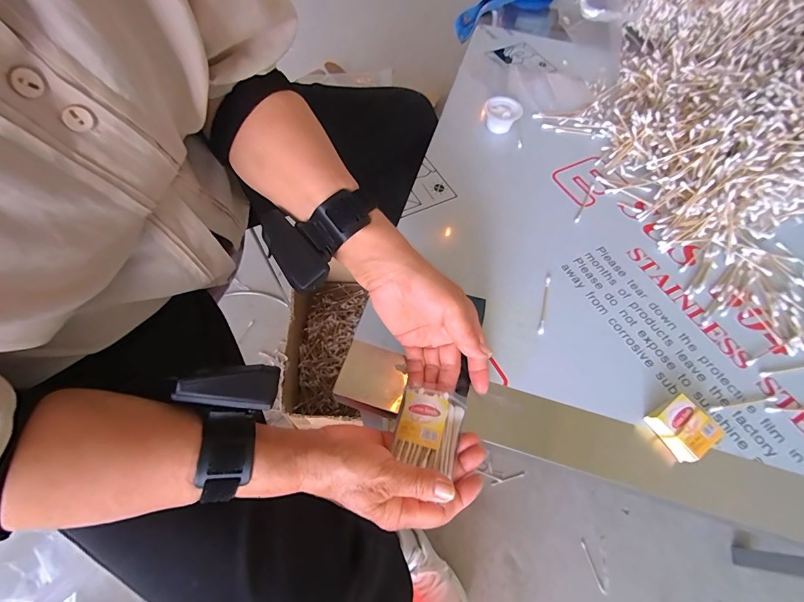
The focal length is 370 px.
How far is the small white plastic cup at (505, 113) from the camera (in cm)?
54.1
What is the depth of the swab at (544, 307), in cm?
40.5
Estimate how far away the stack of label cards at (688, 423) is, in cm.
34.1
